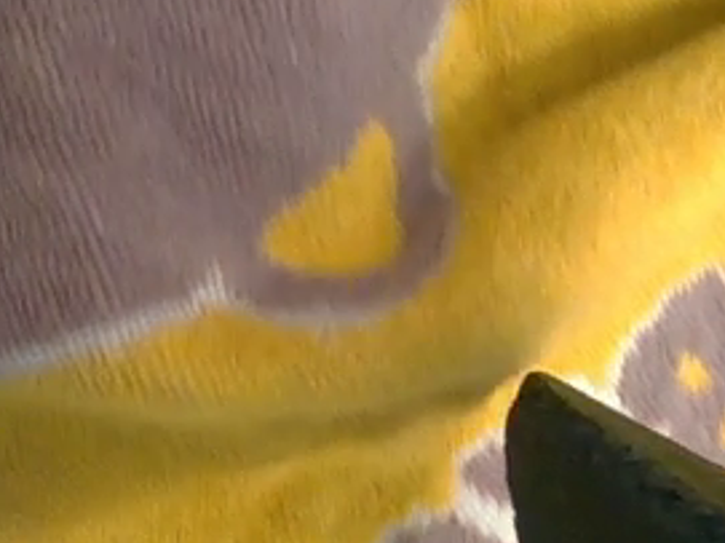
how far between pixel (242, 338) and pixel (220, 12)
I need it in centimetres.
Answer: 4.0 centimetres
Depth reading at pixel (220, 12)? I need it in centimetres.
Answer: 13.6 centimetres
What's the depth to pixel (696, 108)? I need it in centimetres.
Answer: 14.8 centimetres
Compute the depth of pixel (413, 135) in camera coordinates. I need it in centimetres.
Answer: 15.1 centimetres
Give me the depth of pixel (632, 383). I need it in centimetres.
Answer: 17.3 centimetres
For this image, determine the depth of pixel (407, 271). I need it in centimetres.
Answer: 15.3 centimetres
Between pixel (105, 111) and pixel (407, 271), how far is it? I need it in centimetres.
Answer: 4.5 centimetres
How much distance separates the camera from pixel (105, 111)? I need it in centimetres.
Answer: 13.3 centimetres
